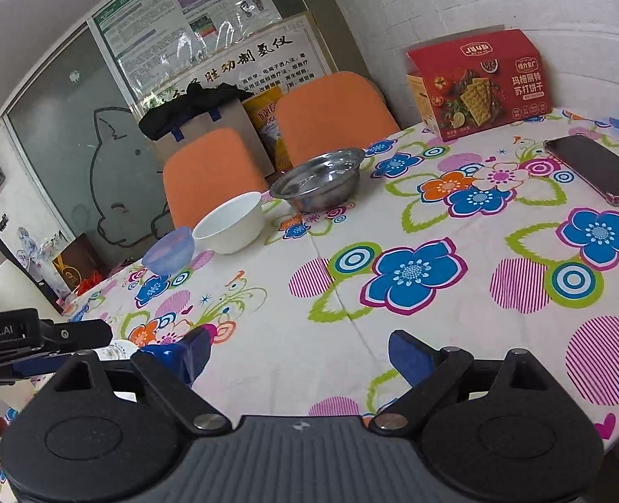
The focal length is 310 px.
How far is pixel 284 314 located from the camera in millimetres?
276

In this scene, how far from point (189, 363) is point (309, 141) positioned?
3.101ft

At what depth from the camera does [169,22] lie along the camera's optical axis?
1.045 metres

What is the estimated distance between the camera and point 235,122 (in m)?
1.179

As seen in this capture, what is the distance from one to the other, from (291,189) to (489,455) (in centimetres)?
44.4

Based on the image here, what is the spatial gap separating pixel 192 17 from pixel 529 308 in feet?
5.192

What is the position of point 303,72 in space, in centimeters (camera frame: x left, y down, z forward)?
(2.6, -83.2, 126.7)

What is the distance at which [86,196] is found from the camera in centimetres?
144.0

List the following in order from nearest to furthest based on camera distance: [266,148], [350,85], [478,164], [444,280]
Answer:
[444,280]
[478,164]
[350,85]
[266,148]

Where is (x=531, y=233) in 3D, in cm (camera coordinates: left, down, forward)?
(-19.0, -1.6, 21.6)

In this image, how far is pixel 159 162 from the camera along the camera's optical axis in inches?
56.18

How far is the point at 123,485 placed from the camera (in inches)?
1.26

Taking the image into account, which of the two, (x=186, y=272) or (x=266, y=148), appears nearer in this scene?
(x=186, y=272)

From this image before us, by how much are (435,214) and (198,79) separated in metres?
1.358

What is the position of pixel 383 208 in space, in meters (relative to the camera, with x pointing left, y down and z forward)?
(-0.087, -0.051, 0.357)

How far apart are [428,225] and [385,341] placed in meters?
0.139

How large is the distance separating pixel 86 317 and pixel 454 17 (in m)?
1.034

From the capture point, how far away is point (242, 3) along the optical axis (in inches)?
41.25

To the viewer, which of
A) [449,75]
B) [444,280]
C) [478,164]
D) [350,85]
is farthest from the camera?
[350,85]

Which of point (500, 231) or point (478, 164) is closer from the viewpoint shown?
point (500, 231)

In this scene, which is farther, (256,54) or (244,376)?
(256,54)

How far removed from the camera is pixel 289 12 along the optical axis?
1.095 m

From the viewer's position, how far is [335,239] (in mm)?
345
